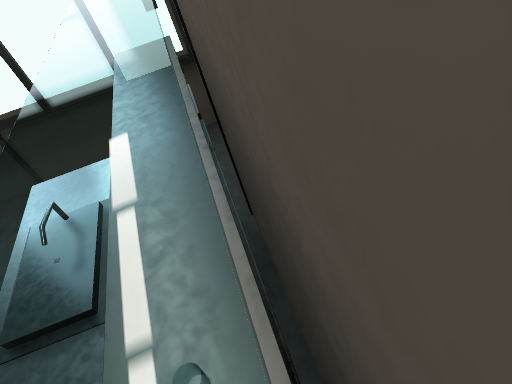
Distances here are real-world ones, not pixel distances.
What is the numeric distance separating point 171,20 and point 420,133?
4901mm

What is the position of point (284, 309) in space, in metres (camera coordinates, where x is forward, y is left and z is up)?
(3.031, -0.262, -1.080)

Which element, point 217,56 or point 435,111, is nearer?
point 435,111

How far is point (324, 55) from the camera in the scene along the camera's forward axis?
0.692ft

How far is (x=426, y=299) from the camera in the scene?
200 millimetres

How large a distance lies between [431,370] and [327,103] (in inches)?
8.08

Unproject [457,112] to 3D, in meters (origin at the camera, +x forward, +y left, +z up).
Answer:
(0.118, -0.072, 0.029)

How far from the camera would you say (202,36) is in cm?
110.0

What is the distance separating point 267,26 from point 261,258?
3.267 metres

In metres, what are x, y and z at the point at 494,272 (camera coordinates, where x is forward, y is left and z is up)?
(0.131, -0.095, -0.032)

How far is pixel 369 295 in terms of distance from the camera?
0.319m

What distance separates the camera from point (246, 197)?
3187mm

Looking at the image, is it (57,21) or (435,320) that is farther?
(57,21)

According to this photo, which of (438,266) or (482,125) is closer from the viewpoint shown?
(482,125)

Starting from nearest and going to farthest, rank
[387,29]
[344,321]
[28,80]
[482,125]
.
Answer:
[482,125]
[387,29]
[344,321]
[28,80]

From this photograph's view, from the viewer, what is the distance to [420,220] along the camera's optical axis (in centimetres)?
17.2

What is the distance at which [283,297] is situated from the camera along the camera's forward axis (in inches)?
122.58

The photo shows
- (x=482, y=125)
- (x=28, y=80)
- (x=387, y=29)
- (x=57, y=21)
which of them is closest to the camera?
(x=482, y=125)

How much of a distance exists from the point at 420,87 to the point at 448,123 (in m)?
0.019

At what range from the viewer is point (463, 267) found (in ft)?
0.494

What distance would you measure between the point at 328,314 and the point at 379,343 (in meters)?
0.318

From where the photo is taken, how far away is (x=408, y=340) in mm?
259

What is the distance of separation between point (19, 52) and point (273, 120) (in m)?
4.946
